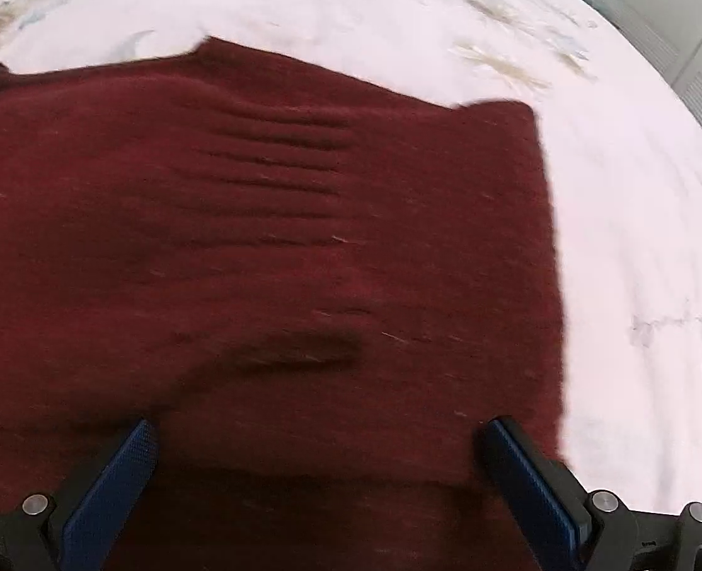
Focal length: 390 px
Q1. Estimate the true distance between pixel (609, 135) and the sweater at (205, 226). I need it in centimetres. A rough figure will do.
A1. 28 cm

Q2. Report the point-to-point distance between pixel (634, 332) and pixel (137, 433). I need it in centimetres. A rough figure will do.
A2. 20 cm

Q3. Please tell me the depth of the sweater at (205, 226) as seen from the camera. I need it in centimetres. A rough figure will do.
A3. 12 cm

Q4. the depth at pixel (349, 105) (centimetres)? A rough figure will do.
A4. 16 cm

